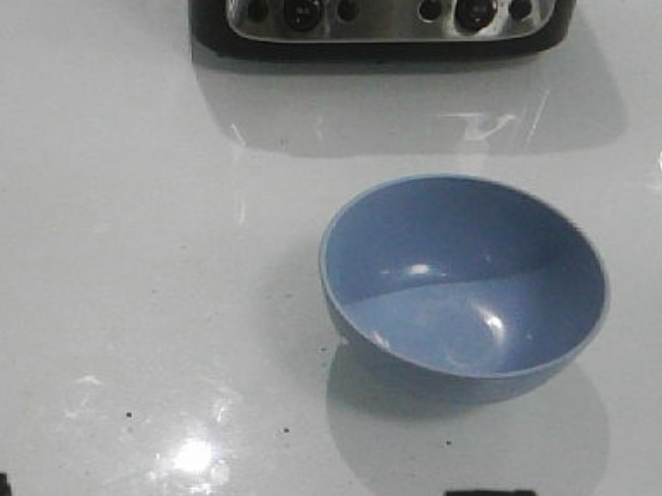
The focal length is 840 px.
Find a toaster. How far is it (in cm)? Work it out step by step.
Position in the image: (265, 16)
Endpoints: (190, 17), (570, 17)
Size in the image = 570 - 190 = 380 px
Real size: about 25.8 cm
Depth = focal length * real size / size in the image = 840 * 25.8 / 380 = 57.0 cm
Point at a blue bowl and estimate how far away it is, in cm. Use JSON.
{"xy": [464, 288], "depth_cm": 46.1}
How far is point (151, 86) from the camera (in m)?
0.594
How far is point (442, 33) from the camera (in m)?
0.573
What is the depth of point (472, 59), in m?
0.592
